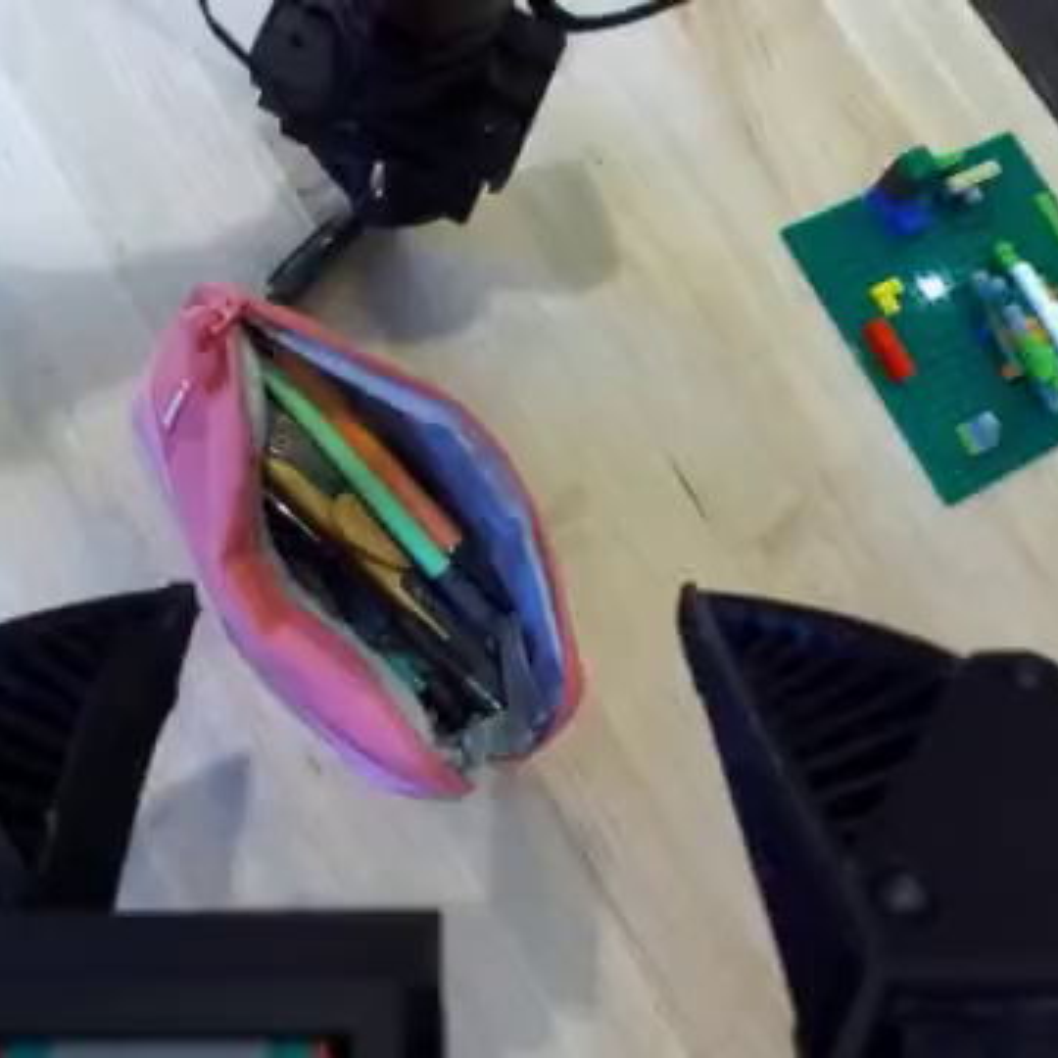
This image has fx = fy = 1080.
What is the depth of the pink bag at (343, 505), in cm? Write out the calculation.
True size ≈ 21.0 cm
Edges: (212, 289), (499, 760)
Apparent size = √((499 - 212)² + (760 - 289)²) = 552 px
Distance = focal length · true size / apparent size = 1080 · 21.0 / 552 = 41.1 cm
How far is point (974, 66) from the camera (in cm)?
60.0
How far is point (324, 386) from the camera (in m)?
0.422
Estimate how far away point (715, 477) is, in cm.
50.6
